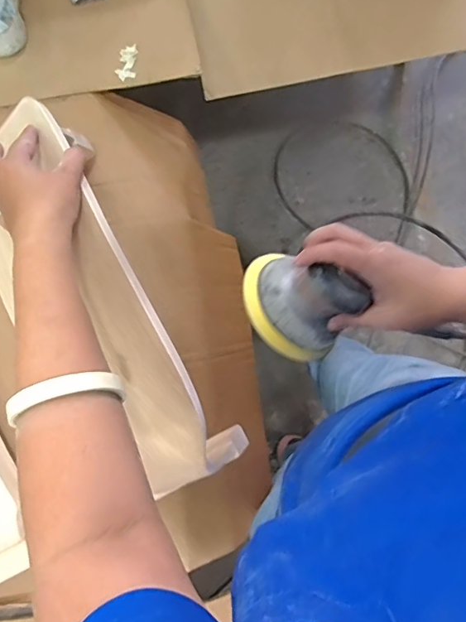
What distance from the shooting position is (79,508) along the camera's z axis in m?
0.282

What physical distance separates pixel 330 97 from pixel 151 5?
29.18 inches

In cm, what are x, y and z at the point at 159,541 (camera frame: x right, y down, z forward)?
(-4.7, 14.4, 29.8)

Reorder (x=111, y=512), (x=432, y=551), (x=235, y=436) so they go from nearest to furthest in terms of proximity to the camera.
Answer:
(x=432, y=551)
(x=111, y=512)
(x=235, y=436)

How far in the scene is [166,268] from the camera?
2.280ft

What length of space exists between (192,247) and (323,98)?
0.887 meters

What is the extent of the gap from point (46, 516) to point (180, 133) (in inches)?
27.81

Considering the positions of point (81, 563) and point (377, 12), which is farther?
point (377, 12)

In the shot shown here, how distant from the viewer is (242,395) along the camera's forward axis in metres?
0.730

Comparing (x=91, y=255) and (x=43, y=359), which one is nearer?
(x=43, y=359)

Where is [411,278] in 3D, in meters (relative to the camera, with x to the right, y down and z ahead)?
(0.151, -0.029, 0.409)

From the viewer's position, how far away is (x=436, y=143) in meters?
1.420

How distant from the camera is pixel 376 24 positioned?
85.1cm

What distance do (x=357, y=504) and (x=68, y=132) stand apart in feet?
2.001

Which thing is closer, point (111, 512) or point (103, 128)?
point (111, 512)

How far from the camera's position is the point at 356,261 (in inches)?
16.02

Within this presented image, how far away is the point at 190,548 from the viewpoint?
66.4 centimetres

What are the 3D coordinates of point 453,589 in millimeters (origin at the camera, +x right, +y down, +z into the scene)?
(80, 102, 186)

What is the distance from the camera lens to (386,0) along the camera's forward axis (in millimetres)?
848

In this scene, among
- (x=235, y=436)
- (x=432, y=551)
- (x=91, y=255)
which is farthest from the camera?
(x=235, y=436)

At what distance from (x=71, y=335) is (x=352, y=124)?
130.3 centimetres

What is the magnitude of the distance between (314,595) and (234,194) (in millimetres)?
1250

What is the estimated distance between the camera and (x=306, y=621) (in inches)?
6.93
